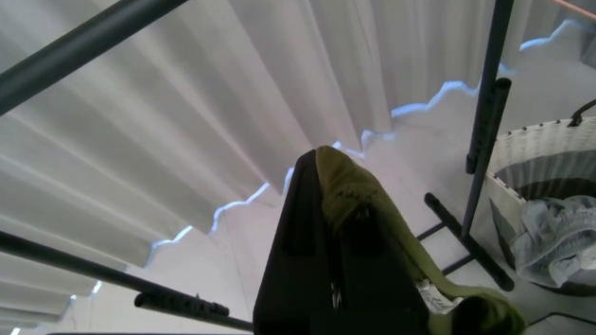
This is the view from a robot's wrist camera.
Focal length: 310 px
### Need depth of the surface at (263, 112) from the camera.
Its depth is about 119.0 cm.

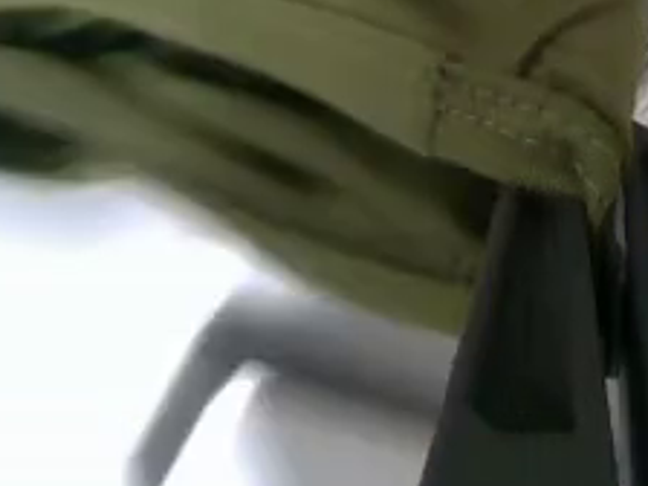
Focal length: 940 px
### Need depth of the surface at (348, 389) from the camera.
Its depth is about 82.9 cm.

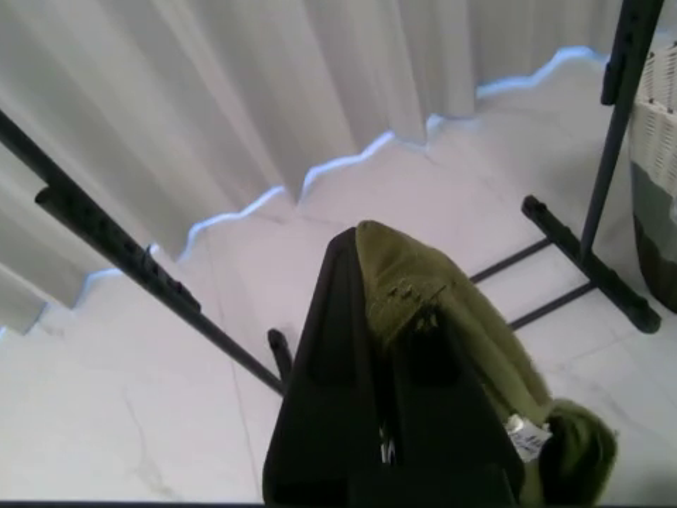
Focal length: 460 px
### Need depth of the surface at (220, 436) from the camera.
Its depth is about 104.3 cm.

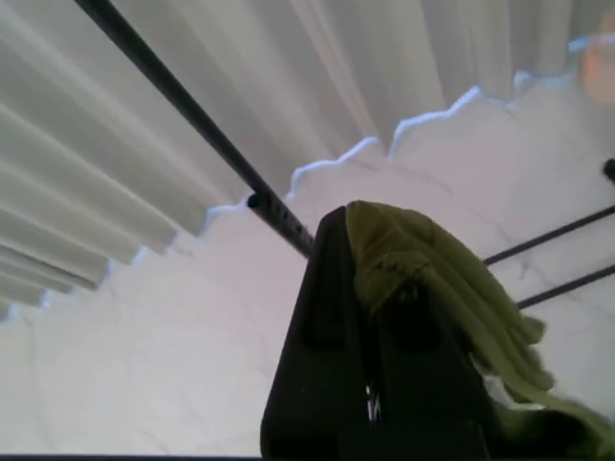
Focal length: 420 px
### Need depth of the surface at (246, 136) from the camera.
Its depth is about 133.2 cm.

